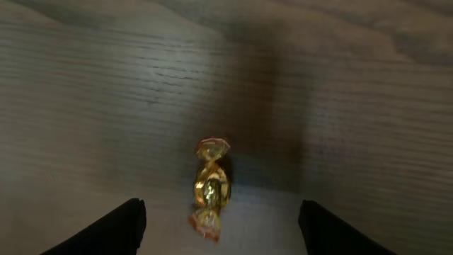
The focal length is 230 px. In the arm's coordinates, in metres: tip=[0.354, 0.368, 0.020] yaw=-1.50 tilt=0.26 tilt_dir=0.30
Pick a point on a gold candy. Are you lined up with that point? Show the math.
Gold candy: at (211, 193)
Where the gripper would land: (228, 182)
Error right in the picture ≈ -0.008 m
Error up in the picture ≈ -0.004 m
Picture right, in the arm's axes = (cos(yaw), sin(yaw)) = (cos(-1.50), sin(-1.50)) = (0.071, -0.997)
Picture up, in the arm's axes = (-sin(yaw), cos(yaw)) = (0.997, 0.071)
Move = error right * picture right + error up * picture up = -0.008 * (0.071, -0.997) + (-0.004) * (0.997, 0.071) = (-0.005, 0.008) m
Goal = tip + move = (0.354, 0.368) + (-0.005, 0.008) = (0.349, 0.376) m
Distance to move = sqrt((-0.005)^2 + 0.008^2) = 0.009 m
Lined up (within 0.02 m)? 0.009 < 0.02, so yes
